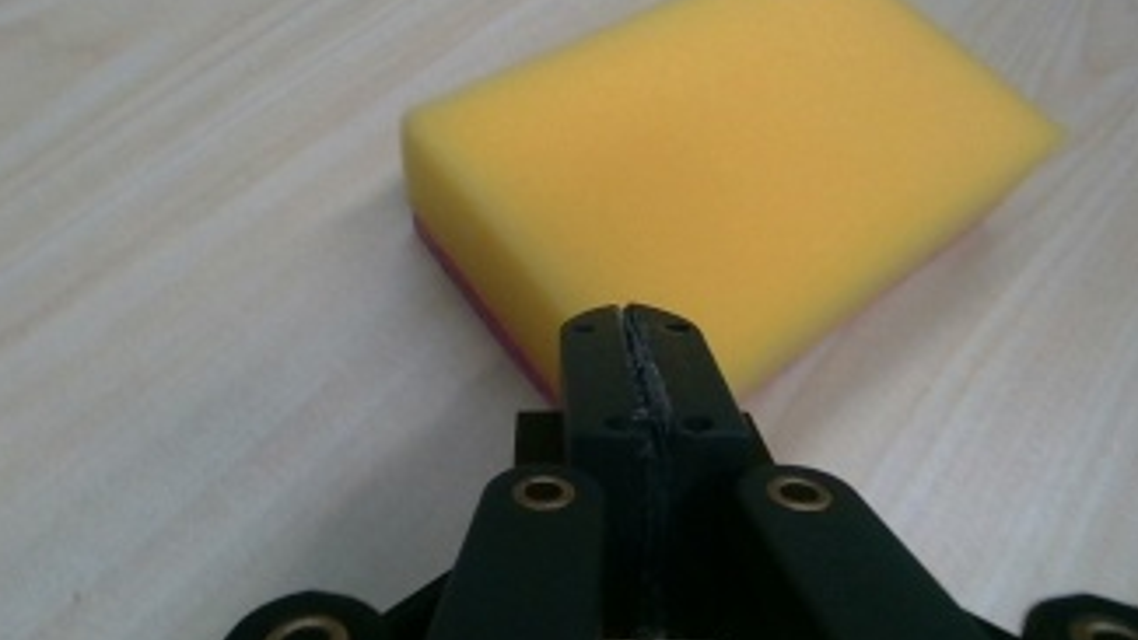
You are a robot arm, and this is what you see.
true width of the yellow sponge at (x=712, y=169) ... 0.066 m
estimated depth of the yellow sponge at (x=712, y=169) ... 0.118 m
